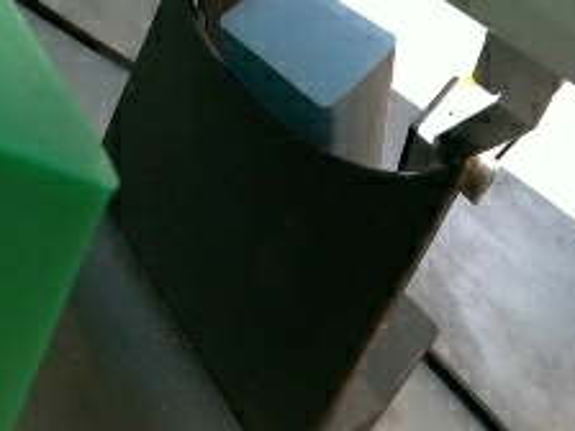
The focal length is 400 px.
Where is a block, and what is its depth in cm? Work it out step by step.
Position in the image: (319, 67)
Edge pixels: (228, 13), (386, 109)
Size in the image = sqrt((386 - 228)^2 + (109 - 13)^2) = 185 px
Real size: about 5.3 cm
Depth = focal length * real size / size in the image = 400 * 5.3 / 185 = 11.5 cm
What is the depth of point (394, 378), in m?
0.171
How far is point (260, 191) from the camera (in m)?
0.117
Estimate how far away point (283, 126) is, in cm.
11.3
